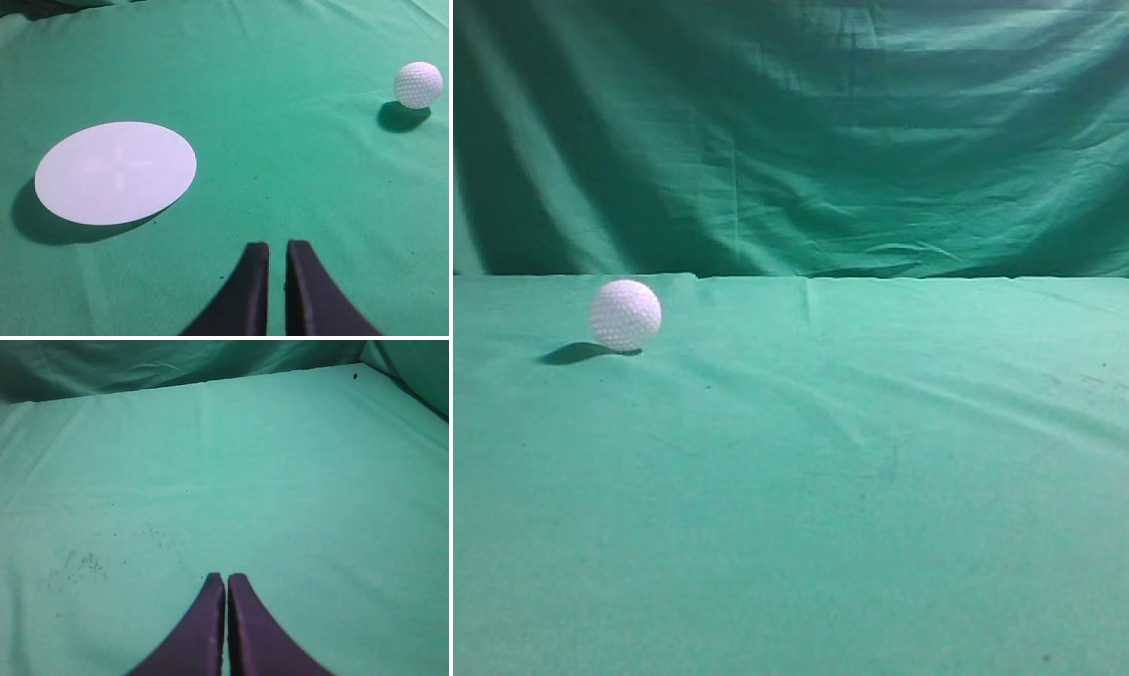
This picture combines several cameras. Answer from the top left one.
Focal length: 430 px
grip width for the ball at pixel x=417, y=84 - 38 mm
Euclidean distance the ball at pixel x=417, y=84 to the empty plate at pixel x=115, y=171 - 253 mm
